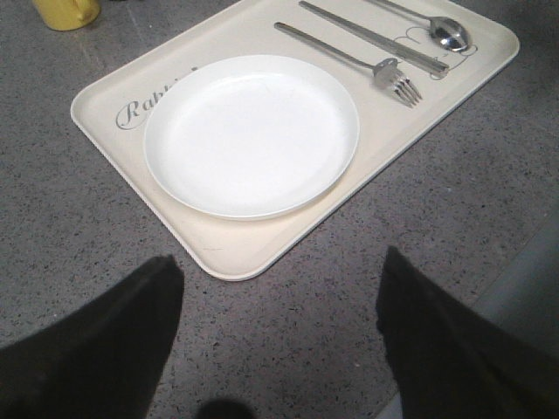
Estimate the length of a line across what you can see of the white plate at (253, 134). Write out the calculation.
Real size ≈ 18.0 cm
Edges: (145, 137), (358, 137)
Size in pixels = 358 − 145 = 213 px
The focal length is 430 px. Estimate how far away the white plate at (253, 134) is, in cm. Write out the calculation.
Depth = focal length × real size ÷ size in pixels = 430 × 18.0 ÷ 213 = 36.3 cm
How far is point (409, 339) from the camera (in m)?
0.098
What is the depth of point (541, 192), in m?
0.334
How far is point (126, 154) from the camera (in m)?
0.381
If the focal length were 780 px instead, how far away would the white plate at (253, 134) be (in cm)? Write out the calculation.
Depth = focal length × real size ÷ size in pixels = 780 × 18.0 ÷ 213 = 65.9 cm
